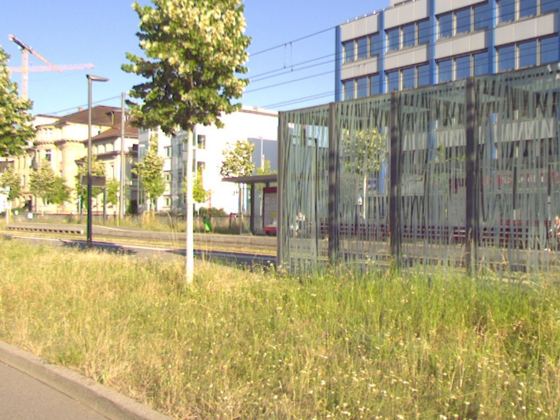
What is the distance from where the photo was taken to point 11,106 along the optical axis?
17.3 meters

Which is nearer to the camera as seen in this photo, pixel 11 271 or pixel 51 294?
pixel 51 294

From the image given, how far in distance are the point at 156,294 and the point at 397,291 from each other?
3839mm

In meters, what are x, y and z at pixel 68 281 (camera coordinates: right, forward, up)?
(-3.73, 11.21, -1.24)

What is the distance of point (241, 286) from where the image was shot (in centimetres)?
974

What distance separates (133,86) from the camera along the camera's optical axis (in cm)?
974

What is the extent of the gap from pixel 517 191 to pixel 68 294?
6957 mm

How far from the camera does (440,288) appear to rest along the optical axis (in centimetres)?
692

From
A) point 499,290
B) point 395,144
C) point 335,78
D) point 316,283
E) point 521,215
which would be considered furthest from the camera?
point 335,78

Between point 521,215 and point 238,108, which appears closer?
point 521,215

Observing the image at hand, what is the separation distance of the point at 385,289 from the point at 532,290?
185cm

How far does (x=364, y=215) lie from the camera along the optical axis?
27.7 feet

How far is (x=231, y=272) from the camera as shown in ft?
34.2

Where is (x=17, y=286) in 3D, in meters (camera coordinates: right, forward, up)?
(-4.40, 10.71, -1.26)

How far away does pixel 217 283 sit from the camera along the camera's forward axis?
948 cm

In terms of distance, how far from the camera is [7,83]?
56.2 ft

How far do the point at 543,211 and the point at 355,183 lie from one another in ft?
9.41

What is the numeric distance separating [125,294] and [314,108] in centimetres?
398

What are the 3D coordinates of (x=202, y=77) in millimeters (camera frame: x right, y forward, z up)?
(-1210, 9711, 2032)

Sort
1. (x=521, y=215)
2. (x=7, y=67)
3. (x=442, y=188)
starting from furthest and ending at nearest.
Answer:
(x=7, y=67), (x=442, y=188), (x=521, y=215)

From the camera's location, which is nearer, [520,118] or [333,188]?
[520,118]

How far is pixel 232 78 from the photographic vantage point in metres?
9.19

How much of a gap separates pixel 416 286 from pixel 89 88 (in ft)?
41.1
